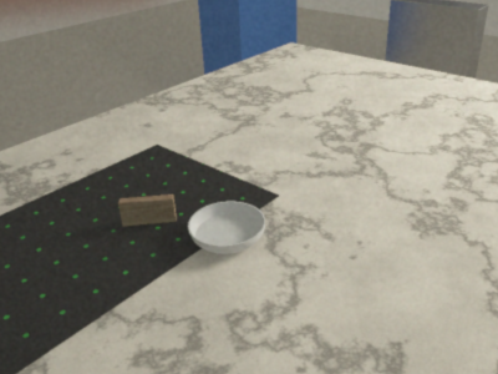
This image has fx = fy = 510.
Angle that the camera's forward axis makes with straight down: 59 degrees
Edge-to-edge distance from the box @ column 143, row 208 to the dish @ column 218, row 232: 2cm
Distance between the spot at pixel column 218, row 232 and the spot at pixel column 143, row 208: 8cm
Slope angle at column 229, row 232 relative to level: 0 degrees
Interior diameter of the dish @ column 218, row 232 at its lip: 7cm
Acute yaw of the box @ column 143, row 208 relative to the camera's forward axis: 87 degrees
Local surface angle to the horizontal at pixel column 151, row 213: 90 degrees
